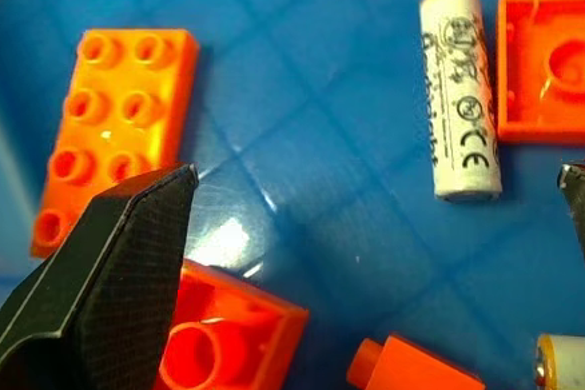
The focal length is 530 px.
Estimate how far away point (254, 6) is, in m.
0.153
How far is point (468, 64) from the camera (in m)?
0.122
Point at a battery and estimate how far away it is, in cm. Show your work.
Pixel: (461, 116)
Edges: (426, 96), (490, 90)
Apparent span = sqrt((490 - 426)^2 + (96 - 90)^2) = 64 px
True span: about 1.4 cm
Depth = focal length * true span / apparent span = 530 * 1.4 / 64 = 11.6 cm
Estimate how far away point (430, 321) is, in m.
0.116
